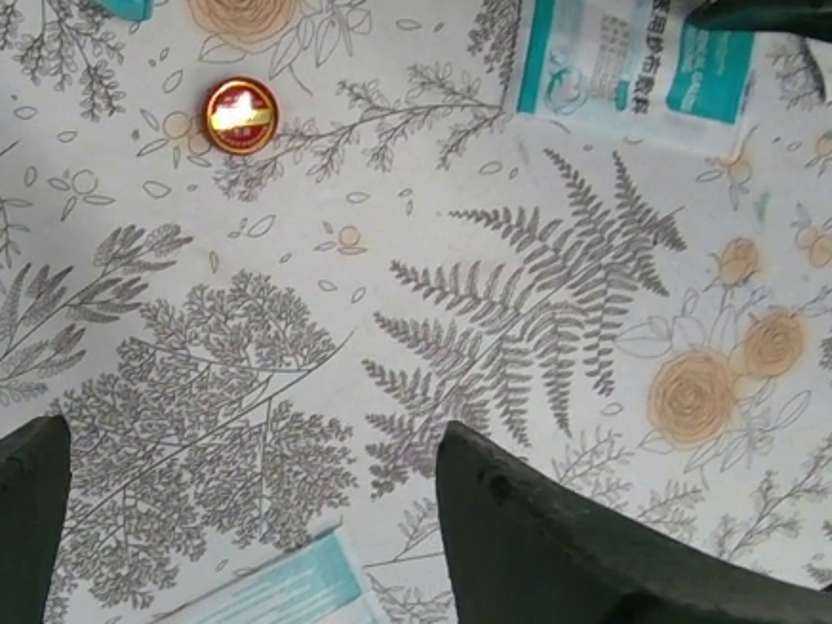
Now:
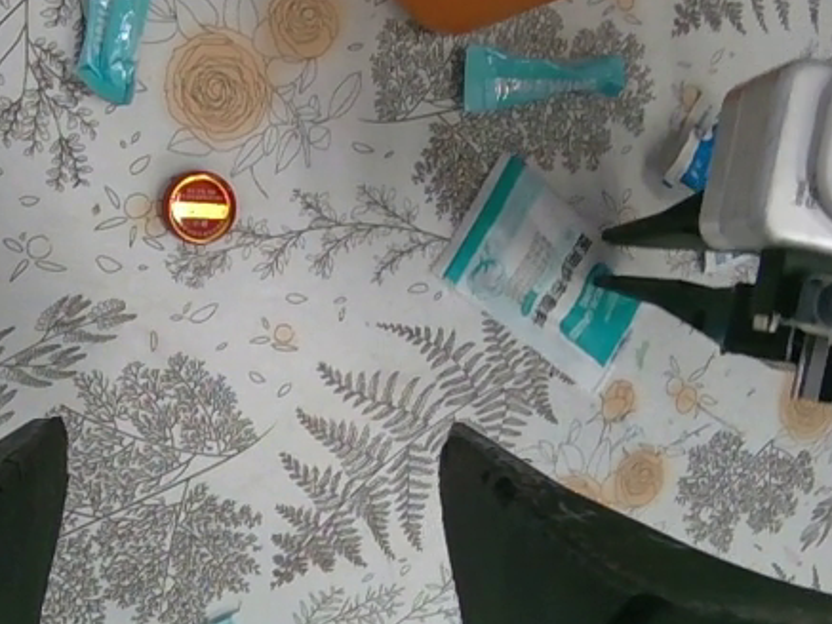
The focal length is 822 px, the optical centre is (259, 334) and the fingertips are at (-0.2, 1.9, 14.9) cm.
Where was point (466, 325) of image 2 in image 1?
[550, 200]
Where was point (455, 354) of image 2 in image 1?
[542, 234]
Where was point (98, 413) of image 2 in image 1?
[169, 342]
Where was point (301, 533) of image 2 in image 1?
[396, 441]
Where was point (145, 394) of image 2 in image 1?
[214, 317]
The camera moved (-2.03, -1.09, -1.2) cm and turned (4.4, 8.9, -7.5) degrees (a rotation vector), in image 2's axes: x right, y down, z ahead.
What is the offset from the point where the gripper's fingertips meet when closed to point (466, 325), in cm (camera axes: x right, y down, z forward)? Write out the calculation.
Match in image 1: (550, 200)
Lens distortion: small
Corrected for the turn = (550, 200) rotated by (-4.4, -8.9, 7.5) degrees = (421, 297)
Parallax in x = 421 − 466 = -45 px
Pixels from centre = 421 − 259 = 162 px
Depth = (focal length × move right − pixels from centre × move ahead) / parallax = (822 × (-2.03) − 162 × (-1.2)) / (-45) = (-1668.66 − (-194.4)) / (-45) = -1474.26 / (-45) = 32.8 cm
Right of the camera = (x − centre x) × depth / focal length = (466 − 259) × 32.8 / 822 = 8.3 cm
Down from the camera = (y − centre y) × depth / focal length = (325 − 334) × 32.8 / 822 = -0.4 cm
From the fingertips = (right, down, depth) − fingertips = (8.3, -0.4, 32.8) − (-0.2, 1.9, 14.9) = (8.5, -2.3, 17.9) cm
Between the fingers? no
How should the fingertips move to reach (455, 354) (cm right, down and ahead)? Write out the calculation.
Match in image 1: (542, 234)
Lens distortion: small
Corrected for the turn = (542, 234) rotated by (-4.4, -8.9, 7.5) degrees = (411, 328)
Parallax in x = 411 − 455 = -44 px
Pixels from centre = 411 − 259 = 152 px
Depth = (focal length × move right − pixels from centre × move ahead) / parallax = (822 × (-2.03) − 152 × (-1.2)) / (-44) = (-1668.66 − (-182.4)) / (-44) = -1486.26 / (-44) = 33.8 cm
Right of the camera = (x − centre x) × depth / focal length = (455 − 259) × 33.8 / 822 = 8.1 cm
Down from the camera = (y − centre y) × depth / focal length = (354 − 334) × 33.8 / 822 = 0.8 cm
From the fingertips = (right, down, depth) − fingertips = (8.1, 0.8, 33.8) − (-0.2, 1.9, 14.9) = (8.3, -1.1, 18.9) cm
Between the fingers? no
